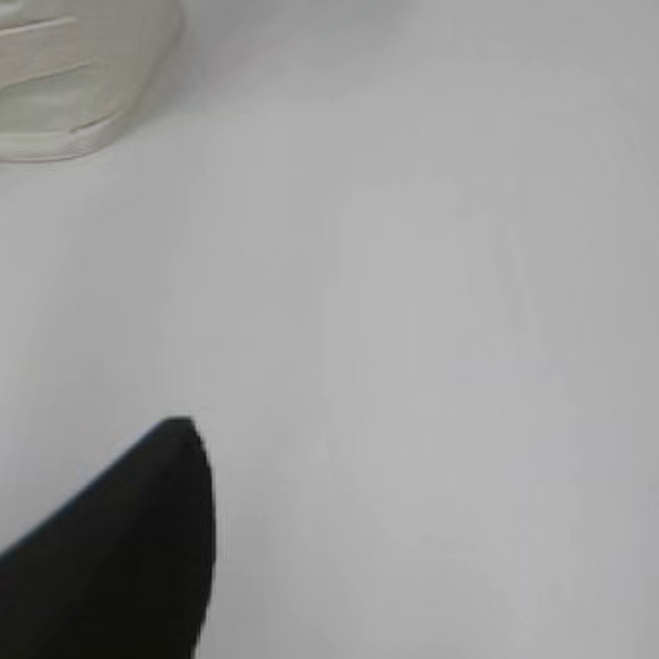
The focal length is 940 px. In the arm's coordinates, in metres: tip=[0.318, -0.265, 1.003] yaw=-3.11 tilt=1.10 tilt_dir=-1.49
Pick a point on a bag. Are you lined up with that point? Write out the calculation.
Bag: pixel (8, 6)
Spot straight below the gripper: below the image
Offset right in the image ≈ -0.182 m
Offset up in the image ≈ 0.284 m
Image right, in the arm's axes = (cos(yaw), sin(yaw)) = (cos(-3.11), sin(-3.11)) = (-1.000, -0.032)
Image up, in the arm's axes = (-sin(yaw), cos(yaw)) = (0.032, -1.000)
Move = offset right · image right + offset up · image up = -0.182 · (-1.000, -0.032) + 0.284 · (0.032, -1.000) = (0.191, -0.278) m
Target = tip + move = (0.318, -0.265) + (0.191, -0.278) = (0.509, -0.543) m
Distance to move = √(0.191² + (-0.278)²) = 0.337 m
Lined up (within 0.02 m)? 0.337 ≥ 0.02, so no
